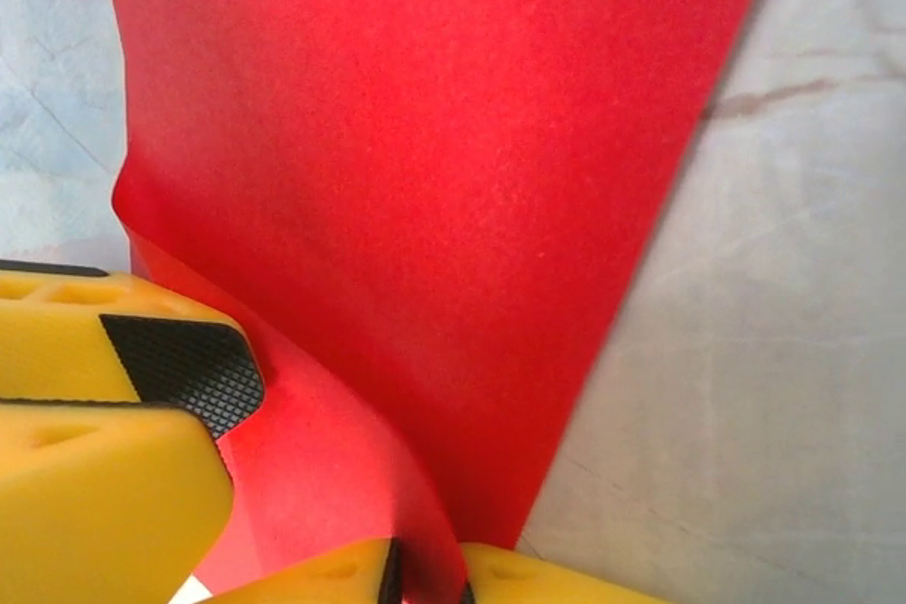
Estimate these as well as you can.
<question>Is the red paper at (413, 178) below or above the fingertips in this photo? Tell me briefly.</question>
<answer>In the photo, the red paper at (413, 178) is above the fingertips.</answer>
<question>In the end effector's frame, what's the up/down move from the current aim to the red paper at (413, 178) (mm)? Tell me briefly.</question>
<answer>Roughly 59 mm up.</answer>
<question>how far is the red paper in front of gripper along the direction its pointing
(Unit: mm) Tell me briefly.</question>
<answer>The red paper is 7 mm ahead.</answer>
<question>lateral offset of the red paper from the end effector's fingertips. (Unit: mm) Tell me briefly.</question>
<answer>It comes to 2 mm left.</answer>
